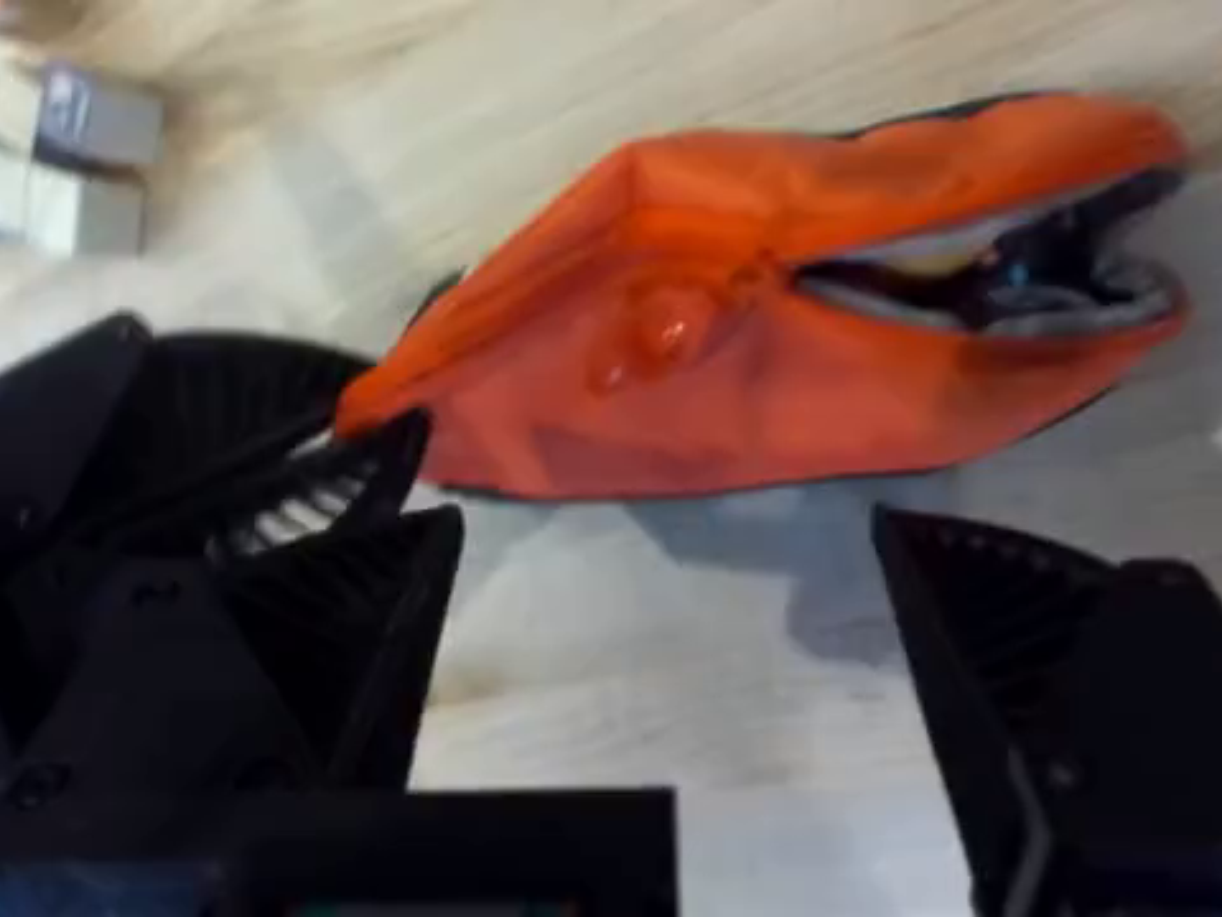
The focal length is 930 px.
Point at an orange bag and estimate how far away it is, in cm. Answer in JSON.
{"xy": [790, 306], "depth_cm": 19.0}
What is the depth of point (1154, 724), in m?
0.111
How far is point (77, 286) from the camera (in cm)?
41.3
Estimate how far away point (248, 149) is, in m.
0.362
